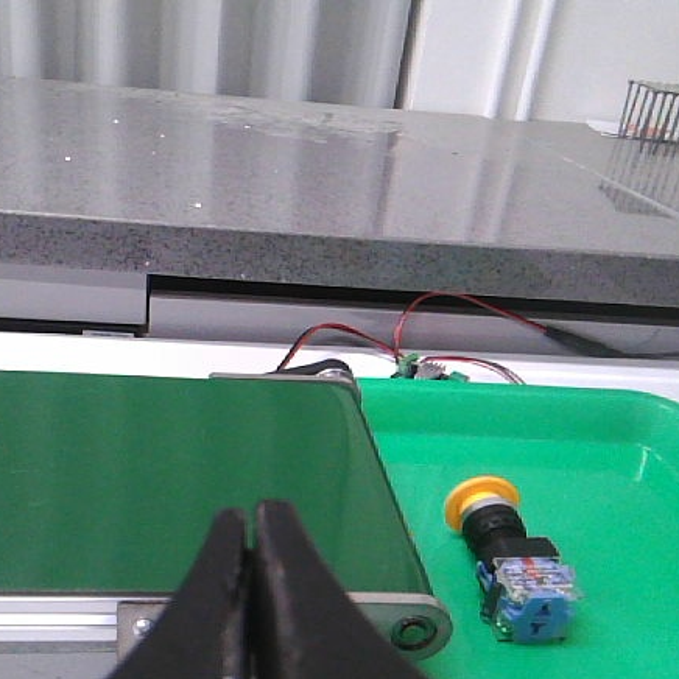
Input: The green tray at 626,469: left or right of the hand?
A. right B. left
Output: A. right
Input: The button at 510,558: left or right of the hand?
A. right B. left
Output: A. right
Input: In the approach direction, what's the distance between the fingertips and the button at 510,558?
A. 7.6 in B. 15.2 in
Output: A. 7.6 in
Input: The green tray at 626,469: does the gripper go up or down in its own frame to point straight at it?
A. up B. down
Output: B. down
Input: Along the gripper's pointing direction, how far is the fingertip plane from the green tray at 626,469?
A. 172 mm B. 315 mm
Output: B. 315 mm
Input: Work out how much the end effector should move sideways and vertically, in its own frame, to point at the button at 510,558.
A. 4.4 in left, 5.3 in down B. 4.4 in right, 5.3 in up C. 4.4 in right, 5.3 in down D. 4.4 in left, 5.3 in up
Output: C. 4.4 in right, 5.3 in down
